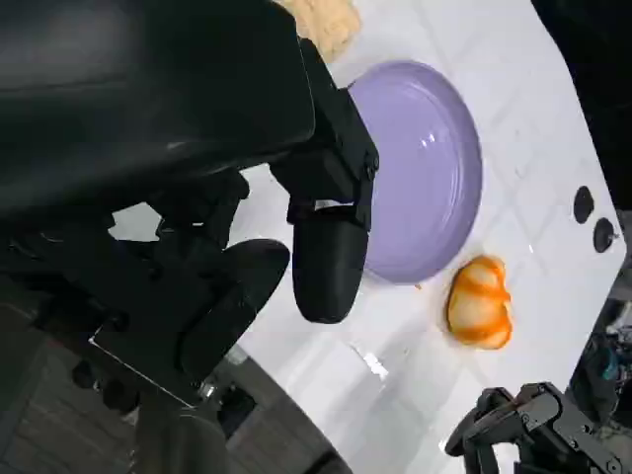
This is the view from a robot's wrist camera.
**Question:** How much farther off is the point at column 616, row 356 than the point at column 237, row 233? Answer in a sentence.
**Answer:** Taking the point at column 237, row 233 as the reference, the point at column 616, row 356 is farther away by 83.8 cm.

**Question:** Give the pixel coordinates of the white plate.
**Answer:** I'd need a view that shows the white plate, and this one doesn't.

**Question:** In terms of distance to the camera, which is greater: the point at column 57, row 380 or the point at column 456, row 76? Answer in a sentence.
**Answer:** Of the pair the point at column 57, row 380 and the point at column 456, row 76, the one farther out is the point at column 57, row 380.

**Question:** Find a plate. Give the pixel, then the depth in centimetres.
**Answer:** column 424, row 168, 38.0 cm

